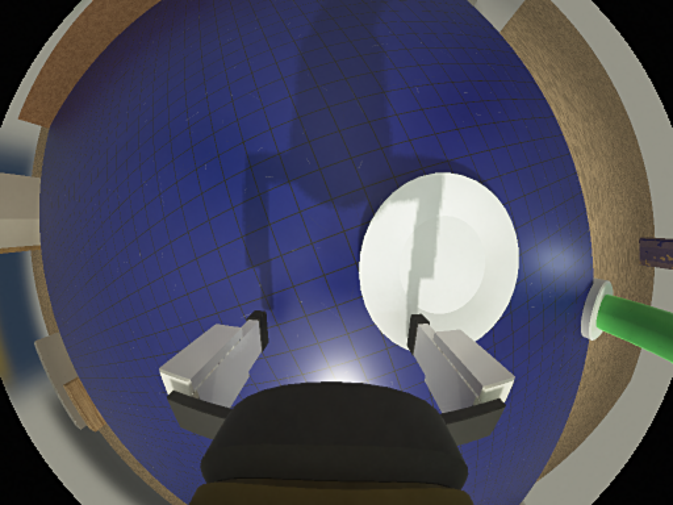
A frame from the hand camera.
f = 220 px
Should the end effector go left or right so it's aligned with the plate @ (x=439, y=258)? The plate @ (x=439, y=258)? right.
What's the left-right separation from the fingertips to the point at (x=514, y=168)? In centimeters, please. My estimate is 17.0 cm to the right.
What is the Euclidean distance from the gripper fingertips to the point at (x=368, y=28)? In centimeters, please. 29.4 cm in a straight line.
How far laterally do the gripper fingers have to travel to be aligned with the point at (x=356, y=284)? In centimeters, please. Something like 1.4 cm to the right.
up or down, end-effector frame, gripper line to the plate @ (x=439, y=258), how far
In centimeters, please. About 5.0 cm up.
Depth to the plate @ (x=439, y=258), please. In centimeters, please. It's roughly 16.0 cm from the lens.
